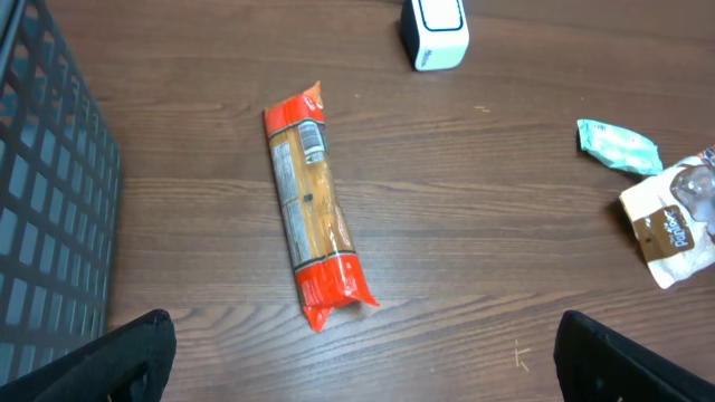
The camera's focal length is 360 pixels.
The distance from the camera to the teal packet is 584 millimeters.
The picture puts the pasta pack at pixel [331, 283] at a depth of 392 millimeters.
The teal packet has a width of 69 millimeters.
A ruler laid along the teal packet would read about 127 millimeters.
